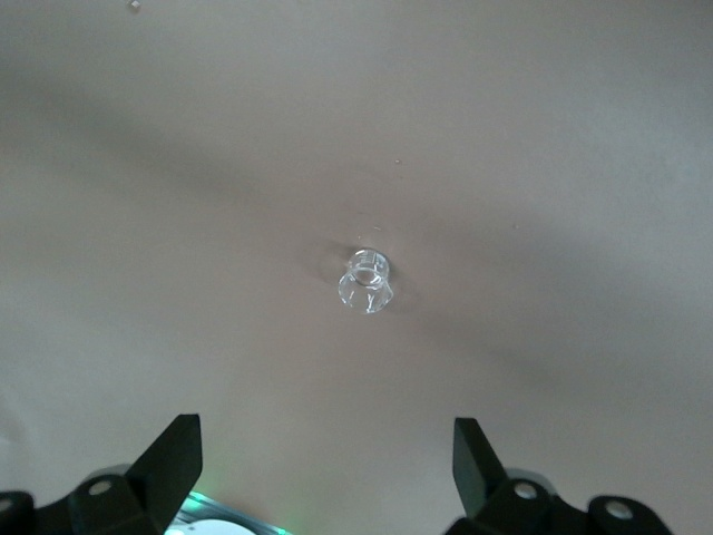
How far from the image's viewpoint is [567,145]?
39.0 centimetres

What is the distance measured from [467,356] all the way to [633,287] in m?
0.18

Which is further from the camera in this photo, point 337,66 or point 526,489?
point 337,66

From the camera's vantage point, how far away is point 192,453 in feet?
0.47

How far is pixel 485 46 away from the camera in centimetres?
36.7

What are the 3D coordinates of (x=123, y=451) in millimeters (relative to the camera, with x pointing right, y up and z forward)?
(-340, -263, 614)

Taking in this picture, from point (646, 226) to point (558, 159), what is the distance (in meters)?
0.11

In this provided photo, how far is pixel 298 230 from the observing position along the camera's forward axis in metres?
0.45

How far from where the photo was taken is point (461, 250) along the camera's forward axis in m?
0.44

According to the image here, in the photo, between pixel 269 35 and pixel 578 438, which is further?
pixel 578 438

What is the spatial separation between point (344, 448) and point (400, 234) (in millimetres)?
302

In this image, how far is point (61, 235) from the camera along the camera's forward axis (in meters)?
0.49

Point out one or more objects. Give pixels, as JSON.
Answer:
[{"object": "small clear glass", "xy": [367, 280]}]

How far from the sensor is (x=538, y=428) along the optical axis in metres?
0.51

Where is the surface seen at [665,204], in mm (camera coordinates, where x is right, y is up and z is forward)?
(287, 61, 400)

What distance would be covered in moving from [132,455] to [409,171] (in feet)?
1.83

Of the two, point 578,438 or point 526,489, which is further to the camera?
point 578,438

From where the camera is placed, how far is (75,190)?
18.26 inches
